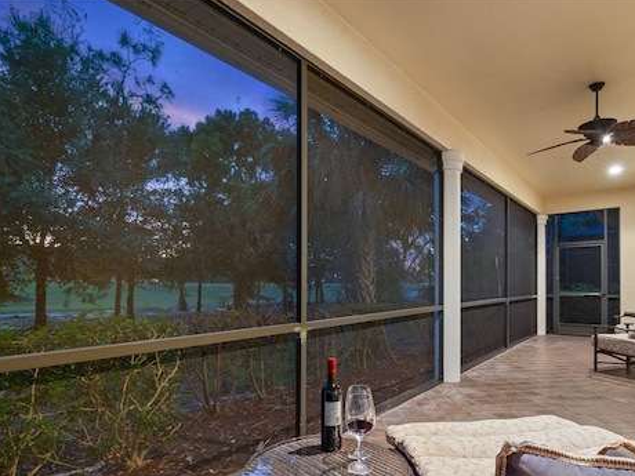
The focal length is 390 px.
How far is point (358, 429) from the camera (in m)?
1.317
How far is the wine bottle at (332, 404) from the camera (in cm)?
139.5
